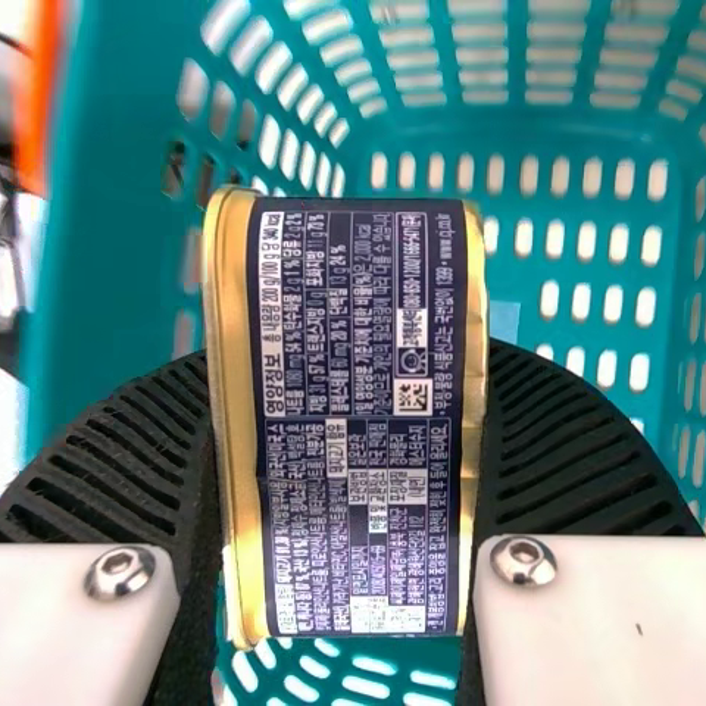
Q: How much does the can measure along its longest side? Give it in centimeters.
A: 8.3 centimetres
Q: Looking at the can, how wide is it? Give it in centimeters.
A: 4.8 centimetres
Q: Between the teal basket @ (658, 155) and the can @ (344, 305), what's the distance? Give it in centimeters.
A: 29.0 centimetres
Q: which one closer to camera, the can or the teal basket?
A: The can
